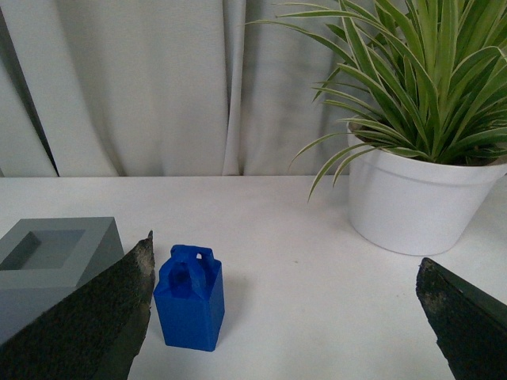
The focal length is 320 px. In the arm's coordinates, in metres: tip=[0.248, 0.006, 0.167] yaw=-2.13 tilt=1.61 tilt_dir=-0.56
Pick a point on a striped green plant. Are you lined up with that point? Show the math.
Striped green plant: pixel (428, 95)
Going straight down, the gripper lands: below the image
Error right in the image ≈ 0.167 m
Error up in the image ≈ 0.245 m
Image right, in the arm's axes = (cos(yaw), sin(yaw)) = (cos(-2.13), sin(-2.13)) = (-0.531, -0.848)
Image up, in the arm's axes = (-sin(yaw), cos(yaw)) = (0.848, -0.531)
Move = error right × image right + error up × image up = 0.167 × (-0.531, -0.848) + 0.245 × (0.848, -0.531) = (0.119, -0.272) m
Goal = tip + move = (0.248, 0.006) + (0.119, -0.272) = (0.367, -0.266) m
Length of the move = √(0.119² + (-0.272)²) = 0.297 m
Lined up (within 0.02 m)? 0.297 ≥ 0.02, so no
